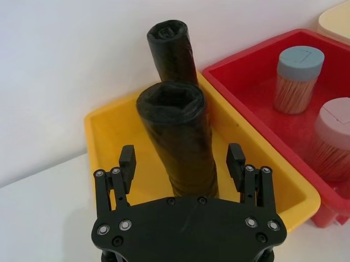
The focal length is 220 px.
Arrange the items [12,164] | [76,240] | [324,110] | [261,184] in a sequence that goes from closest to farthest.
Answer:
[261,184] < [324,110] < [76,240] < [12,164]

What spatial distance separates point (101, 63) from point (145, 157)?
0.490ft

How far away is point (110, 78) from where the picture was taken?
0.318m

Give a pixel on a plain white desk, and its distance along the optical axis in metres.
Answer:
(38, 219), 0.304 metres

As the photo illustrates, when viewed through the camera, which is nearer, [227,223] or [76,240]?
[227,223]

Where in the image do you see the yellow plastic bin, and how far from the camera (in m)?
(110,137), 0.347 m

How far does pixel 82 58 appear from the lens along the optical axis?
284 mm

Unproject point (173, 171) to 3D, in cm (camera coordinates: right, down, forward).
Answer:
(-0.1, 3.4, 18.3)

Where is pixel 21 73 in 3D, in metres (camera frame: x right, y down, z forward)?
(-0.194, -0.074, 0.270)

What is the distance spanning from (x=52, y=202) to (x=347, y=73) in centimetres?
46.7

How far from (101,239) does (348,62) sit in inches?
14.35

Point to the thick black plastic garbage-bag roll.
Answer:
(178, 131)

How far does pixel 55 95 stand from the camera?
0.305 meters

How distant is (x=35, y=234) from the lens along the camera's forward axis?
0.287 m

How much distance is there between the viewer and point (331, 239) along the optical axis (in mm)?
210

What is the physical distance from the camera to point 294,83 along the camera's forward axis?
0.280 metres

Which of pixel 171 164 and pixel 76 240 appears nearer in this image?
pixel 171 164

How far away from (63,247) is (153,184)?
0.448ft

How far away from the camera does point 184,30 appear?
0.694 ft

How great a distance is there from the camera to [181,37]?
20.7cm
